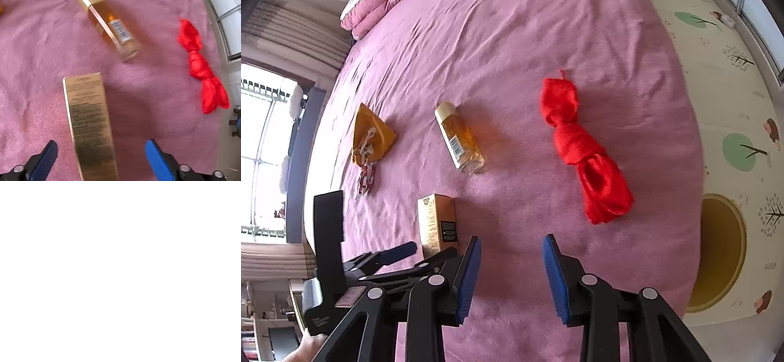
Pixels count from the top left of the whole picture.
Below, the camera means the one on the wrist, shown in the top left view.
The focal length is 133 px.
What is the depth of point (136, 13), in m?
0.17
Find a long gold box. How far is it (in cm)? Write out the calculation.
Pixel: (91, 135)
Edge pixels: (72, 139), (112, 133)
Size in the image = sqrt((112 - 72)^2 + (139 - 133)^2) = 40 px
Physical size ≈ 3.7 cm
Distance from the camera = focal length * physical size / size in the image = 133 * 3.7 / 40 = 12.3 cm
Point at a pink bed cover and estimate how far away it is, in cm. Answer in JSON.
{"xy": [15, 92], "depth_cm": 14.2}
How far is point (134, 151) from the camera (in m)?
0.16
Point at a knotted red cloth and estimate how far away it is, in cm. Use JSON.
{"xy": [202, 66], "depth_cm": 15.7}
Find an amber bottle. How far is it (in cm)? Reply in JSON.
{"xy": [112, 25], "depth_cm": 13.9}
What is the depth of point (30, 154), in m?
0.14
